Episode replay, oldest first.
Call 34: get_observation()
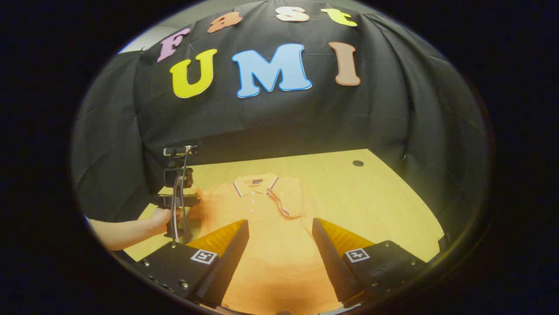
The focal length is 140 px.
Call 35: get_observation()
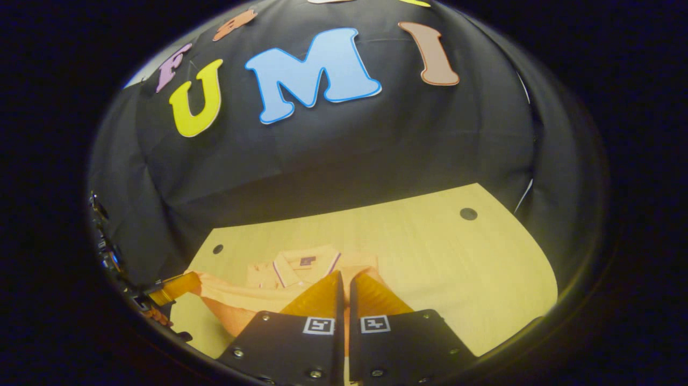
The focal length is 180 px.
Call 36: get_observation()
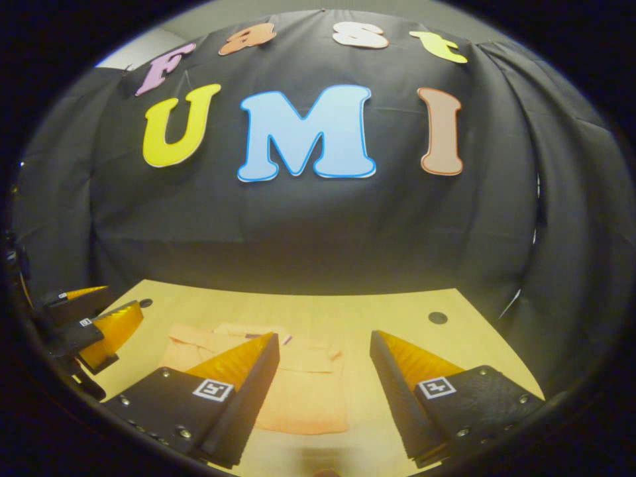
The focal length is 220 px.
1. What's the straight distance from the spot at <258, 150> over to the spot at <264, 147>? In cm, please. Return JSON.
{"estimate_cm": 1.7}
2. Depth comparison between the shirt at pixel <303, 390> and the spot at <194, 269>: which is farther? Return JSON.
{"estimate": "spot at <194, 269>"}
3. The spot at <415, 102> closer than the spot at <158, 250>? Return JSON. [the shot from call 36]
{"estimate": true}
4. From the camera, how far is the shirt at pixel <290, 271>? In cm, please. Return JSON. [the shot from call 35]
{"estimate_cm": 35.1}
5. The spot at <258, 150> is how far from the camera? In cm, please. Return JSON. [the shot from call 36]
{"estimate_cm": 47.0}
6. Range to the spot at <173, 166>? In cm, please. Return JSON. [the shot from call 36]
{"estimate_cm": 48.3}
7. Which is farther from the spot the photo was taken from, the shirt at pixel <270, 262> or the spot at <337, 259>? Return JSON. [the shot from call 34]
{"estimate": "shirt at pixel <270, 262>"}
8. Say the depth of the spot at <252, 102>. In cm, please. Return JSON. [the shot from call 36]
{"estimate_cm": 42.7}
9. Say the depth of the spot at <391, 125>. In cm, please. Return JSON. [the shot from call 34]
{"estimate_cm": 55.2}
